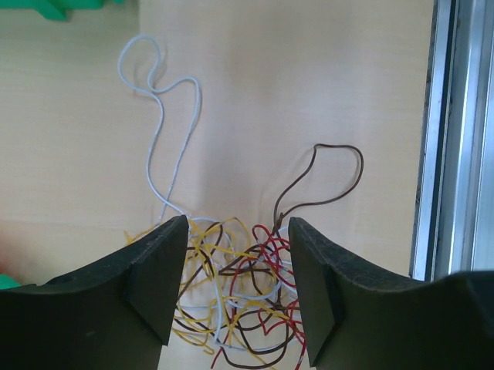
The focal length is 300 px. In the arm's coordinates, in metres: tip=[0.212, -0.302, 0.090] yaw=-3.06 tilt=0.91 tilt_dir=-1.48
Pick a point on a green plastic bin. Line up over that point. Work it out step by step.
Green plastic bin: at (54, 13)
Spot straight below the gripper: (243, 212)
Offset right in the image ~ -0.135 m
Offset up in the image ~ 0.145 m
Image right, in the arm's axes = (cos(yaw), sin(yaw)) = (cos(-3.06), sin(-3.06)) = (-0.997, -0.082)
Image up, in the arm's axes = (-sin(yaw), cos(yaw)) = (0.082, -0.997)
Move = offset right * image right + offset up * image up = -0.135 * (-0.997, -0.082) + 0.145 * (0.082, -0.997) = (0.146, -0.133) m
New position = tip + move = (0.212, -0.302) + (0.146, -0.133) = (0.358, -0.435) m
Distance to move = sqrt(0.146**2 + (-0.133)**2) = 0.197 m
Lined up before the move (within 0.02 m)? 0.197 >= 0.02, so no
